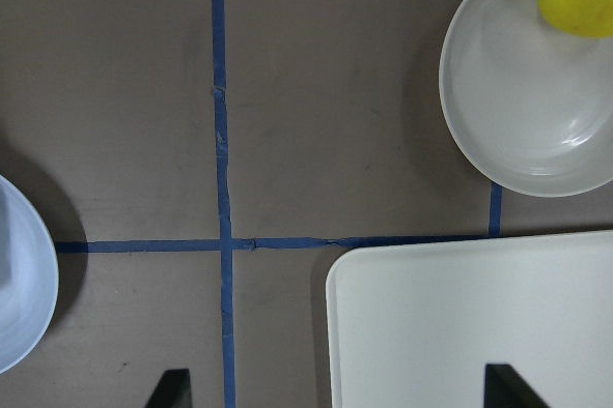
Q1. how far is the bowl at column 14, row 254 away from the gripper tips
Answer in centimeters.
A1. 36.1 centimeters

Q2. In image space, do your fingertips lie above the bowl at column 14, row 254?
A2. no

